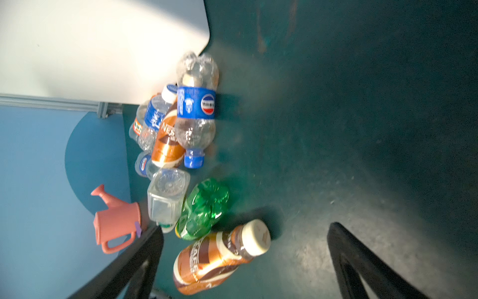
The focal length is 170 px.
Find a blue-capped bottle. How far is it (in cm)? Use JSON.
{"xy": [196, 70], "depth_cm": 23.3}
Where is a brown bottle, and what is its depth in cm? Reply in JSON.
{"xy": [209, 260], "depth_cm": 20.8}
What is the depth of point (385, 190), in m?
0.125
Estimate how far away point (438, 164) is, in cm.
10.6
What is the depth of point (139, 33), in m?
0.235
